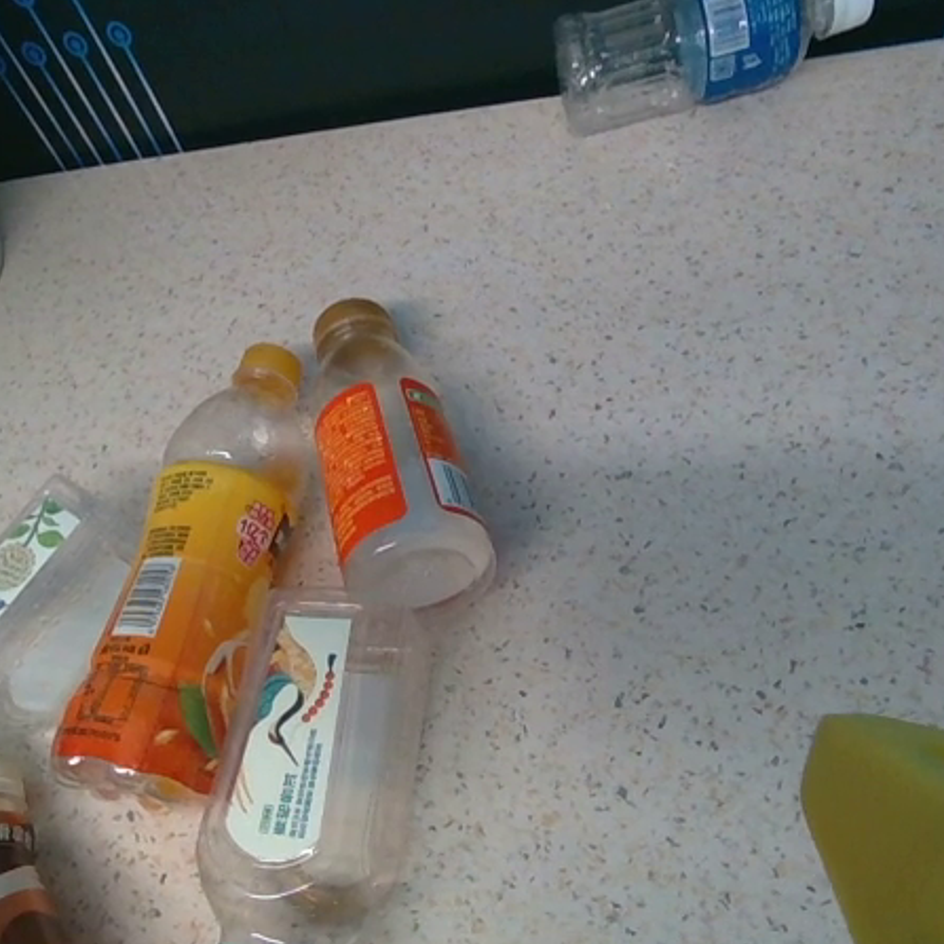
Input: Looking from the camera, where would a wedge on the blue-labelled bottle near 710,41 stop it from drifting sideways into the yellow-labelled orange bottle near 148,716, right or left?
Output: Left
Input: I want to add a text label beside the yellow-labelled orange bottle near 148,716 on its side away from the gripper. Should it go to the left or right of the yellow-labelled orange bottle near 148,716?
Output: Left
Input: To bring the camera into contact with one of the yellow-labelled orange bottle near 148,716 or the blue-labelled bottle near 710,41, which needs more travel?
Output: The blue-labelled bottle
